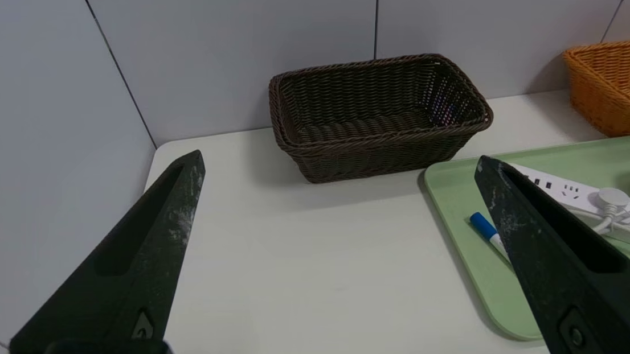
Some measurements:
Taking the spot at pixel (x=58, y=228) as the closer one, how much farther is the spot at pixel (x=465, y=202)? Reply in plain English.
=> Close to 0.128 m.
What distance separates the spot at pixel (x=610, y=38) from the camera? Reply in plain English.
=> The camera is 0.631 m from the spot at pixel (x=610, y=38).
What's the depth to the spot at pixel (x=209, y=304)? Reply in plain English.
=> Somewhere near 0.428 m.
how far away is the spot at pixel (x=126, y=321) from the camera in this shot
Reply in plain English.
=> I'd estimate 0.069 m.
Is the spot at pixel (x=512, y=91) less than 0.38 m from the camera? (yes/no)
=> No.
